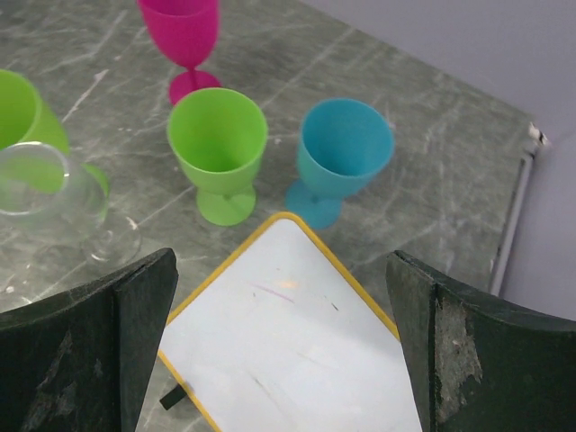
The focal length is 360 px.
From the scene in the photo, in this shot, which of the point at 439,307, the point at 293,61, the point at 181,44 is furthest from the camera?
the point at 293,61

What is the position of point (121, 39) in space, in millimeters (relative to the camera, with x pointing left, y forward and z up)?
(253, 510, 254)

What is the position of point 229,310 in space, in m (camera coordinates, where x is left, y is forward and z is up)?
(0.062, 0.333, -0.092)

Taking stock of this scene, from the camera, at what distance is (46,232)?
27.0 centimetres

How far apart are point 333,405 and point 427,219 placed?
280mm

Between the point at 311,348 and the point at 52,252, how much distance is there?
12.53 inches

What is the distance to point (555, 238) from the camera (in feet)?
1.509

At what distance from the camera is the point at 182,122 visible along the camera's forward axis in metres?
0.312

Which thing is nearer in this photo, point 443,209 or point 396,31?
point 443,209

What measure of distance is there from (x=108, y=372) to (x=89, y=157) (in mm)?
428

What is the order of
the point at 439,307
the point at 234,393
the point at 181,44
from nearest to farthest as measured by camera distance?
1. the point at 439,307
2. the point at 234,393
3. the point at 181,44

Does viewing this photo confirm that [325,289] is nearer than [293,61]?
Yes

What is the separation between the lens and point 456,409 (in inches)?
3.52

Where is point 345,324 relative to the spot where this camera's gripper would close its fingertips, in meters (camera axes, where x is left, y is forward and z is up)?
(-0.046, 0.152, -0.078)

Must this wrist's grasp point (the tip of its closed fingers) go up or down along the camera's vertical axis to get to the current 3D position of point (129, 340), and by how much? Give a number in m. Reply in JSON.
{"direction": "down", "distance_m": 0.021}

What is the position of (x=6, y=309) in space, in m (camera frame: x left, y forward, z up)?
(0.313, 0.380, -0.104)

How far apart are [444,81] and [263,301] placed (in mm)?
468

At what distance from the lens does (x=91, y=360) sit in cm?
8.4

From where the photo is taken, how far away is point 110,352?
0.304ft

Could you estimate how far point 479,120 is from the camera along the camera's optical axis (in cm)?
55.2

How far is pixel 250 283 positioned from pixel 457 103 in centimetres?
44.8

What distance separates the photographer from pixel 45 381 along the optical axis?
0.068m

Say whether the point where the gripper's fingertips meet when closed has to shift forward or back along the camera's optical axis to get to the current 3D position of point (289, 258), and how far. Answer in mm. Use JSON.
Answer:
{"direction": "forward", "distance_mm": 162}

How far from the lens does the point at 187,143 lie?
0.333m

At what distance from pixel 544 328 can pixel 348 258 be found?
39.1 cm

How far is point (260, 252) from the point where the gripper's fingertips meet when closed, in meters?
0.172

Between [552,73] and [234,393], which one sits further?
[552,73]
